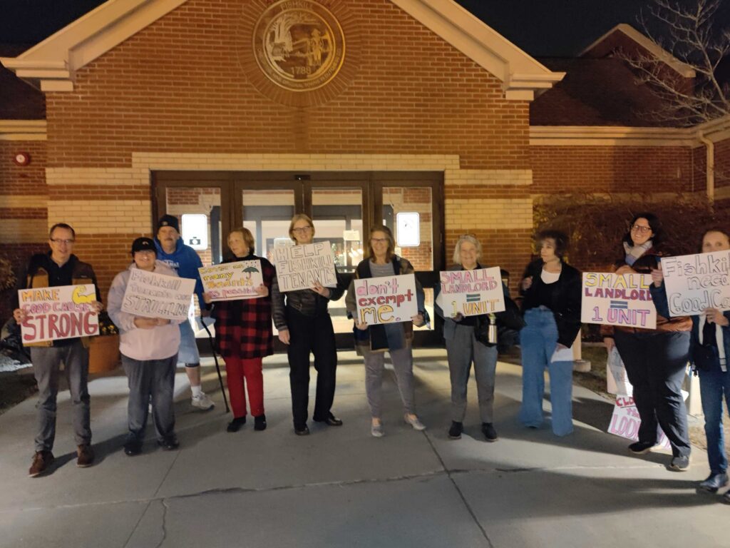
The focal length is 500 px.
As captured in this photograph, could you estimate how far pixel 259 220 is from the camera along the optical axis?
794 cm

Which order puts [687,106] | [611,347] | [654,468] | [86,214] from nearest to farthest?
1. [654,468]
2. [611,347]
3. [86,214]
4. [687,106]

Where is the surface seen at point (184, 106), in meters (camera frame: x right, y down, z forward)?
(-2.69, -2.48, 7.37)

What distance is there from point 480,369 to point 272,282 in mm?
2113

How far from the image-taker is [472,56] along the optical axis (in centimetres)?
779

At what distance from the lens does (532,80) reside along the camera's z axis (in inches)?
303

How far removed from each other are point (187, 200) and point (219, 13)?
282cm

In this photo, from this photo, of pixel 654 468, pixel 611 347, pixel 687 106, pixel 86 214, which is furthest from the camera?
pixel 687 106

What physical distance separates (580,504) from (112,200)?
7033 mm

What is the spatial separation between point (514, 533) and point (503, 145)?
244 inches

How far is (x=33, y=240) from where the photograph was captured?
32.7 ft

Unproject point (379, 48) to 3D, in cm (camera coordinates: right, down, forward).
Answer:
(23, -347, 766)

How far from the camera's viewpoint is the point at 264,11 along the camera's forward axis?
7.47 metres

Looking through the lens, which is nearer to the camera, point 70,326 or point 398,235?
point 70,326

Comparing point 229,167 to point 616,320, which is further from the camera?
point 229,167

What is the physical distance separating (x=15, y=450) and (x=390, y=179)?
19.0 ft

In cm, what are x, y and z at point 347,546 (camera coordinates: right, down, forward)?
(-10, 162, 296)

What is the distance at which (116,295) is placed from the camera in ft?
13.9

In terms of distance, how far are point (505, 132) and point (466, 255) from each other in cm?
413

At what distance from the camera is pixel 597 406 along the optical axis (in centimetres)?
545

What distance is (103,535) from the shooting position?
3.14 metres

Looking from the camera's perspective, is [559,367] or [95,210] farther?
[95,210]

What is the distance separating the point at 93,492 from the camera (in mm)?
3699
